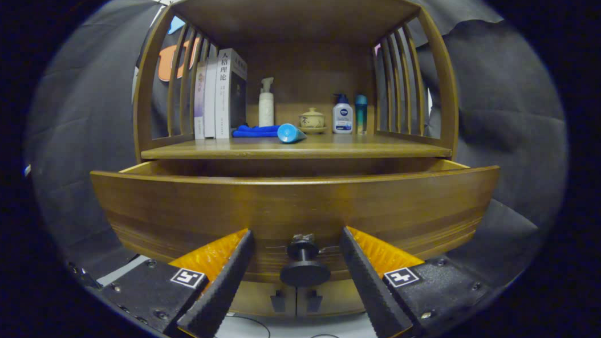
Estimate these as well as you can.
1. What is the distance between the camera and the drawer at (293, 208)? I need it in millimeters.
145 mm.
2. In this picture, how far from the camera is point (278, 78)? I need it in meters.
Maybe 0.574 m.
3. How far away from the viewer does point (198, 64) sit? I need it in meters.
Estimated at 0.370 m.
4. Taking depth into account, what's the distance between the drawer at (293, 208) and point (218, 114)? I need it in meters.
Roughly 0.406 m.
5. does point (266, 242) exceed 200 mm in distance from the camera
No.
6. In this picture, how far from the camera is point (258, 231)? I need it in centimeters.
Estimated at 15.0 cm.
